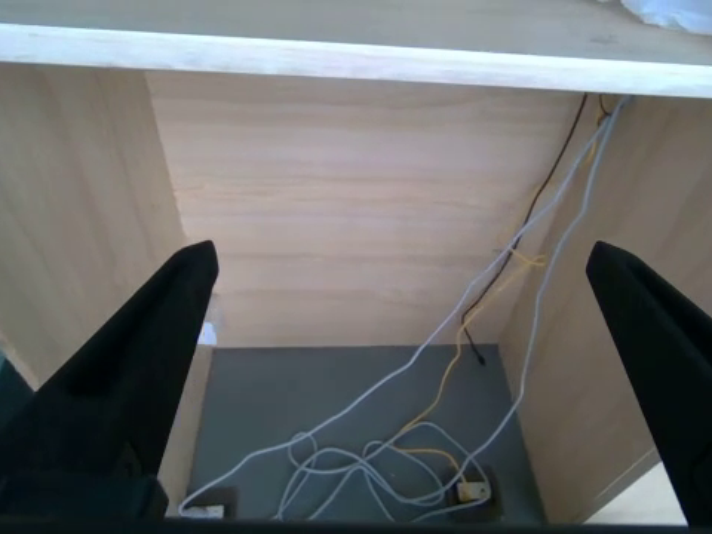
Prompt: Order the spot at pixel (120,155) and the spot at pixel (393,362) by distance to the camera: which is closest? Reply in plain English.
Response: The spot at pixel (120,155) is closest.

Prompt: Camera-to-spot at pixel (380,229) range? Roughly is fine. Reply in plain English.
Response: Maybe 103 centimeters.

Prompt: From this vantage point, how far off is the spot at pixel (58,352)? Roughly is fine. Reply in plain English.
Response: Its depth is about 56 centimeters.

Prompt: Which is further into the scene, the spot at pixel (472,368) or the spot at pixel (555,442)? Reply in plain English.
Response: The spot at pixel (472,368).

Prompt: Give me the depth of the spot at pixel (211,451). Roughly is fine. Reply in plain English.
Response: Approximately 112 centimeters.

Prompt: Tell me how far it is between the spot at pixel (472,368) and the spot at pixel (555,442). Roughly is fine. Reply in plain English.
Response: Estimated: 30 centimeters.

